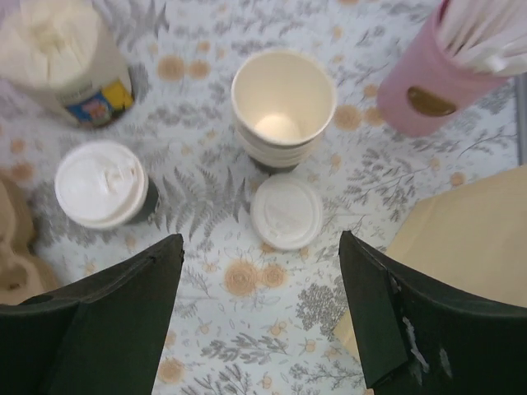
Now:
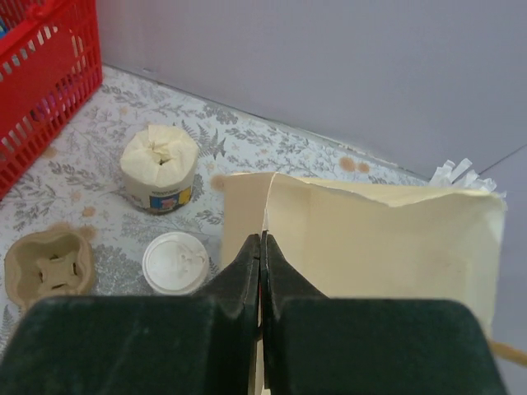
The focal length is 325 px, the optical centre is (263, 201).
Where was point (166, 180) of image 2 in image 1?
[63, 75]
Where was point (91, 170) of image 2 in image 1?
[7, 94]
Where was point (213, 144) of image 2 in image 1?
[151, 17]
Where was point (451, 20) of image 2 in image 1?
out of view
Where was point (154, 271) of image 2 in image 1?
[70, 200]
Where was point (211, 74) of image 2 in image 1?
out of view
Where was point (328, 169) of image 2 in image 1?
[317, 10]
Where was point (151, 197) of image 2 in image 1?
[69, 107]
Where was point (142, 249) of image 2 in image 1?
hidden
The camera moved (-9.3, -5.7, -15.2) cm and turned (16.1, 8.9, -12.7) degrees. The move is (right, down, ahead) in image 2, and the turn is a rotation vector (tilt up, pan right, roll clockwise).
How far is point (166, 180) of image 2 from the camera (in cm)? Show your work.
Same point in image 1: (63, 75)
Lens distortion: small
Corrected for the turn = (63, 75) rotated by (-16.1, -8.9, 12.7) degrees = (33, 118)
Parallax in x = 33 - 166 = -133 px
Pixels from centre = 33 - 263 = -230 px
Depth = (focal length × move right - pixels from centre × move ahead) / parallax = (325 × (-9.3) - (-230) × (-15.2)) / (-133) = (-3022.5 - 3496) / (-133) = -6518.5 / (-133) = 49.0 cm
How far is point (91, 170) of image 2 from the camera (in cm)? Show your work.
Same point in image 1: (7, 94)
Lens distortion: small
Corrected for the turn = (7, 94) rotated by (-16.1, -8.9, 12.7) degrees = (-37, 119)
Parallax in x = -37 - 91 = -128 px
Pixels from centre = -37 - 263 = -300 px
Depth = (focal length × move right - pixels from centre × move ahead) / parallax = (325 × (-9.3) - (-300) × (-15.2)) / (-128) = (-3022.5 - 4560) / (-128) = -7582.5 / (-128) = 59.2 cm
